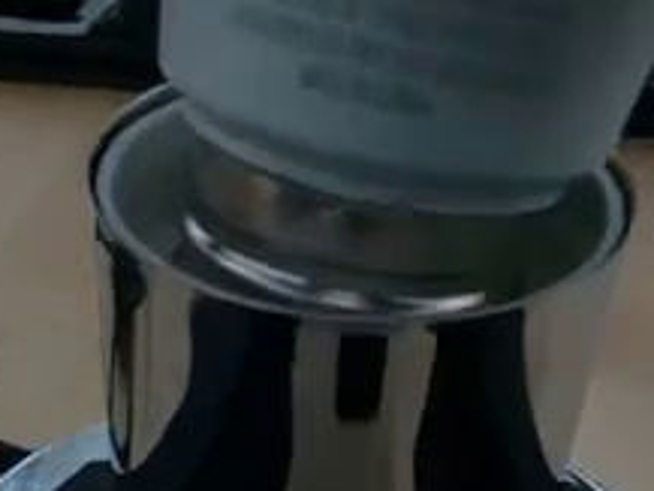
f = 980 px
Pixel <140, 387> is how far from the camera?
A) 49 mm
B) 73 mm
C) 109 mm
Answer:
B)
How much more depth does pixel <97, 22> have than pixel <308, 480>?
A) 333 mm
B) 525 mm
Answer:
A)
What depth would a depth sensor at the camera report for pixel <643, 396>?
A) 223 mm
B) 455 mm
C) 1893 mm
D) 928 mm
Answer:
A)
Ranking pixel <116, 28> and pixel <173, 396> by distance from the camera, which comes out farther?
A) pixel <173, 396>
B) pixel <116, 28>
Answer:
B)
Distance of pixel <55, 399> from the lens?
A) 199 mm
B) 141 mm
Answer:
A)
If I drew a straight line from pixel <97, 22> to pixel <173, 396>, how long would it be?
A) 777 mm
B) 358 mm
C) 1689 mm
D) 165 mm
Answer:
B)
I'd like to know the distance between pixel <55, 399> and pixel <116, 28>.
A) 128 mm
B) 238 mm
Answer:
B)
